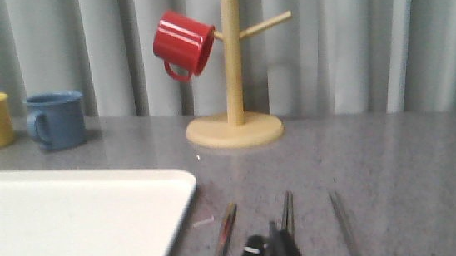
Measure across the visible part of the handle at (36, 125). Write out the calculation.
Physical size: about 4.2 cm
Edges: (33, 111), (41, 142)
Size in the image = sqrt((41 - 33)^2 + (142 - 111)^2) = 32 px
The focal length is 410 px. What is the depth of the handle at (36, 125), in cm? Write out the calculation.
Distance = focal length * physical size / size in the image = 410 * 4.2 / 32 = 53.8 cm
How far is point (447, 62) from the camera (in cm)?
67.6
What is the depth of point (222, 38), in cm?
57.3
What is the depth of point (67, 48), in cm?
68.9
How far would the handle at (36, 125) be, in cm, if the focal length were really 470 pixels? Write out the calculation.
Distance = focal length * physical size / size in the image = 470 * 4.2 / 32 = 61.7 cm
